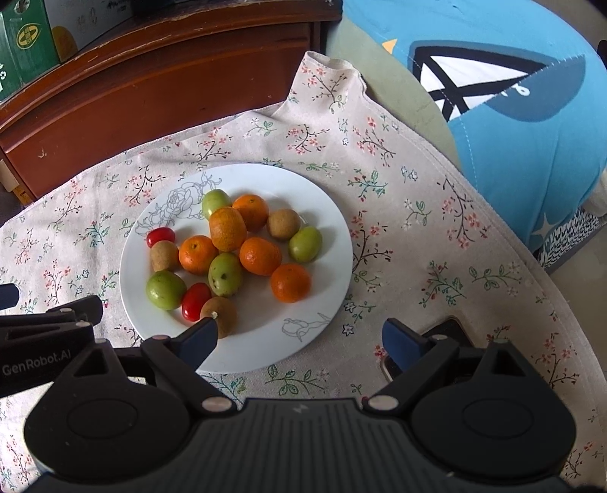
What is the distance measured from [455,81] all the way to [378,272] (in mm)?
164

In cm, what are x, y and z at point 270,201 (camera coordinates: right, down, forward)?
(-2.9, -5.1, 26.4)

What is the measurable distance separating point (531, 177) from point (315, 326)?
0.176m

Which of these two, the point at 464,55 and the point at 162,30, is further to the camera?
the point at 162,30

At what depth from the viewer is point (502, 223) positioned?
0.504 feet

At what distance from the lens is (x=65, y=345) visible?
2.62 inches

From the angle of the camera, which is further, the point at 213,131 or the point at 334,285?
the point at 213,131

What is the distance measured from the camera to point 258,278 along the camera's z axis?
0.731ft

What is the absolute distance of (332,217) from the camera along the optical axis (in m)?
0.247

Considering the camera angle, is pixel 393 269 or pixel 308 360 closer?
pixel 308 360

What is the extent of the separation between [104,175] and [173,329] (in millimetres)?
236

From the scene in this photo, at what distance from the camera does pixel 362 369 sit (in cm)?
19.2

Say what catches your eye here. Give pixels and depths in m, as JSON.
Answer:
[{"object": "blue cushion", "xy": [524, 113], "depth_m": 0.107}]

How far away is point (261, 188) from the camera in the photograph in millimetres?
270

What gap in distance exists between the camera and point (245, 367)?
0.180 meters

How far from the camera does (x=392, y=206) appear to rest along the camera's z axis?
264 millimetres

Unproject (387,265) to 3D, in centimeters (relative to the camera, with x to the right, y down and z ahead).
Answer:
(7.5, 0.9, 23.7)

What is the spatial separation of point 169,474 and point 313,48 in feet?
1.264
